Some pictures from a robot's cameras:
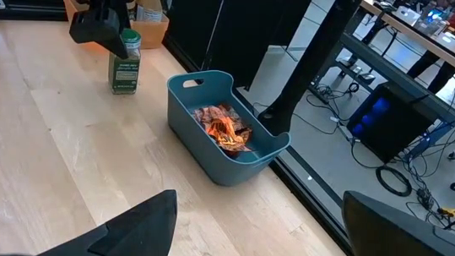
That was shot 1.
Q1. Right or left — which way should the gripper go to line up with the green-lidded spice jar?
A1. Left.

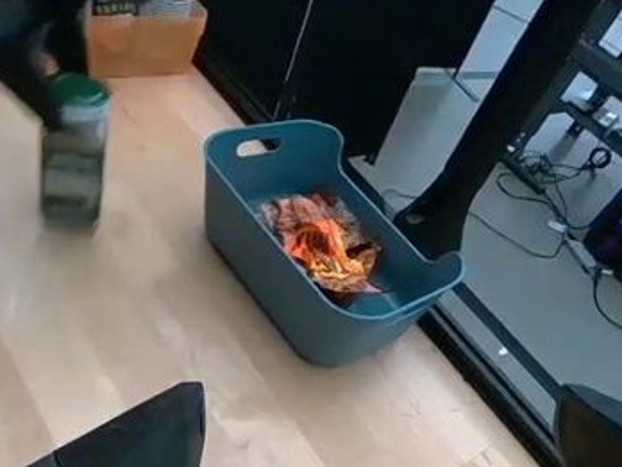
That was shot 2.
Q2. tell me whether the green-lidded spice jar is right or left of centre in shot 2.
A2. Left.

